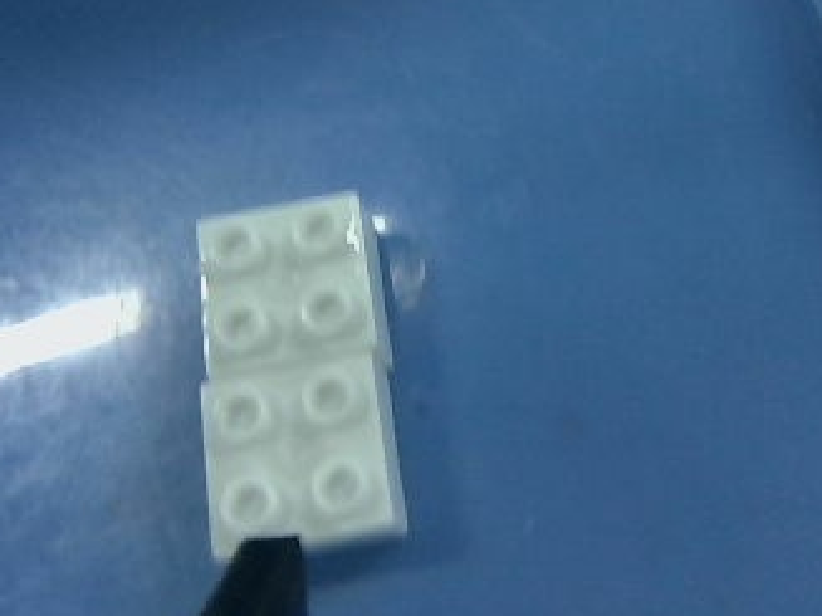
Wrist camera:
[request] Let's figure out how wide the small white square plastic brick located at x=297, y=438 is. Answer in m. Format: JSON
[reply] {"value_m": 0.033}
